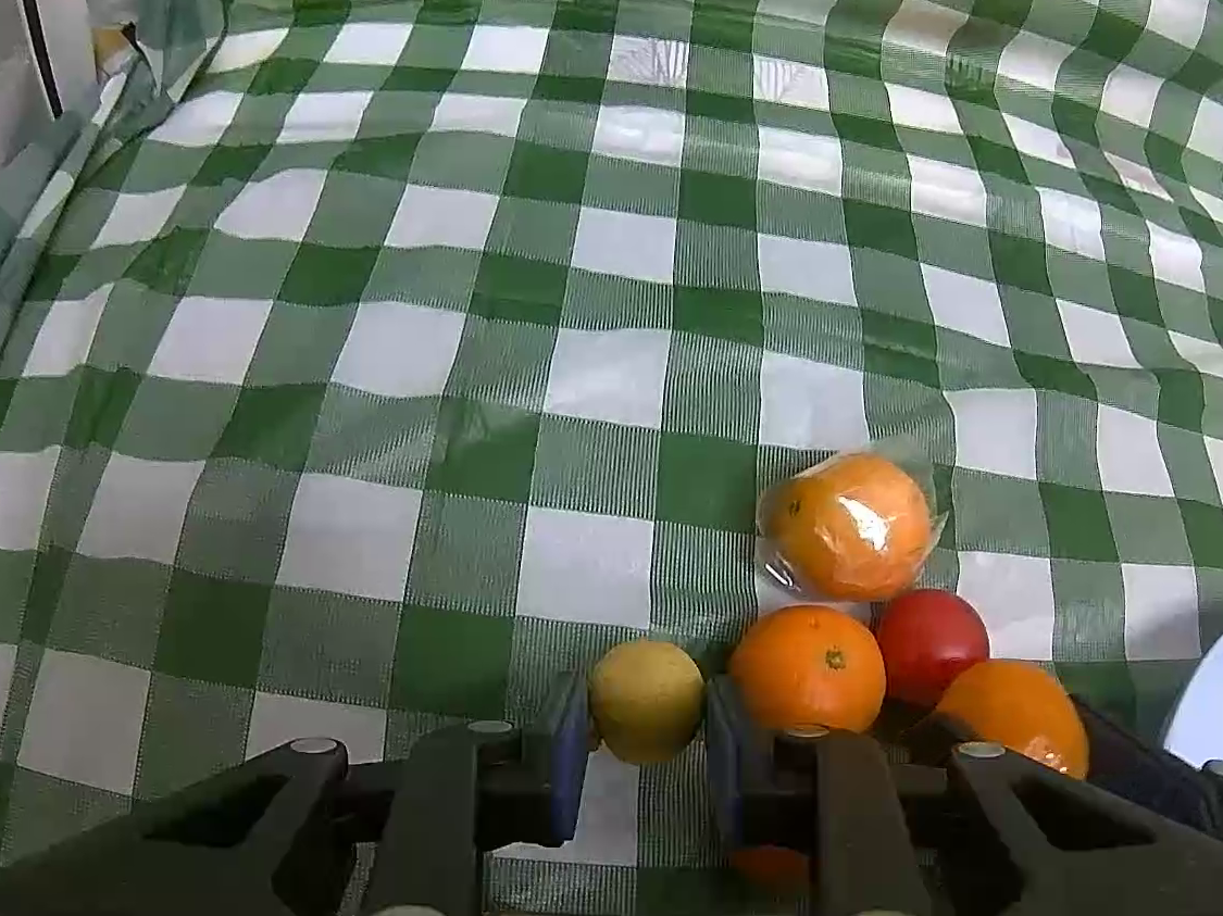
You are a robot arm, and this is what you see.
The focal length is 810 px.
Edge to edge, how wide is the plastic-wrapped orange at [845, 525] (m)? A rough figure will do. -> Around 0.05 meters.
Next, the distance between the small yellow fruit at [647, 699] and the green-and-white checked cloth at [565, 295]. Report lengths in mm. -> Around 144 millimeters.
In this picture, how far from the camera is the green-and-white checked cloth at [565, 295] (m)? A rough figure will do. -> Around 0.24 meters.
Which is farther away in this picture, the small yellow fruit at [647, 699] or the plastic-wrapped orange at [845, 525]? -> The plastic-wrapped orange.
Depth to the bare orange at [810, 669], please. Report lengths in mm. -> Around 176 millimeters.
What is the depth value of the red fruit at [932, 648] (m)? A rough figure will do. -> Around 0.19 meters.
